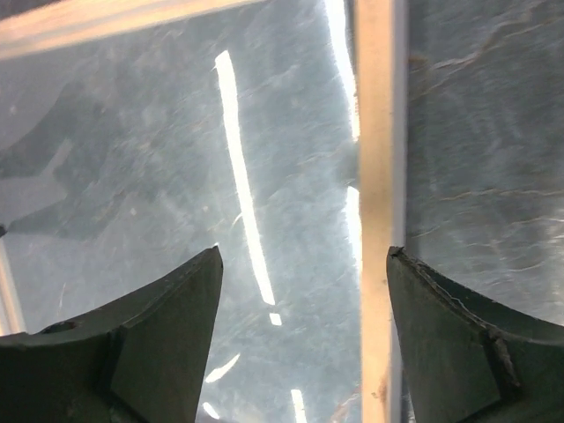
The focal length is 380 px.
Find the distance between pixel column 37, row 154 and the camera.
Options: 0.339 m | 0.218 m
0.339 m
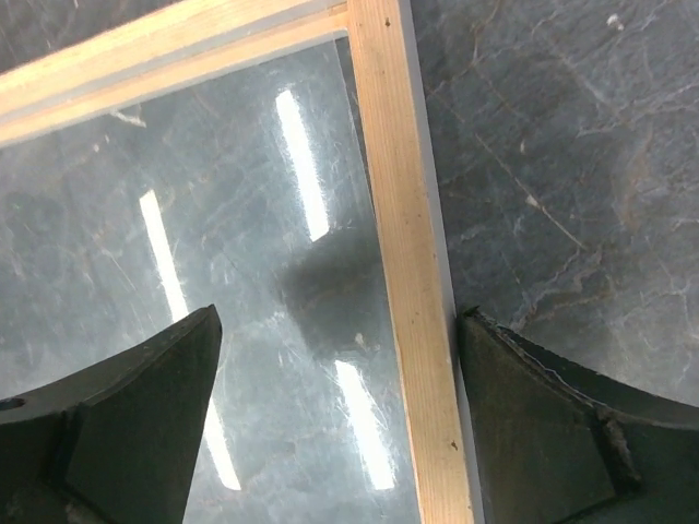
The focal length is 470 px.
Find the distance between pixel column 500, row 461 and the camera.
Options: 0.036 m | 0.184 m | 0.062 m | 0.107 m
0.107 m
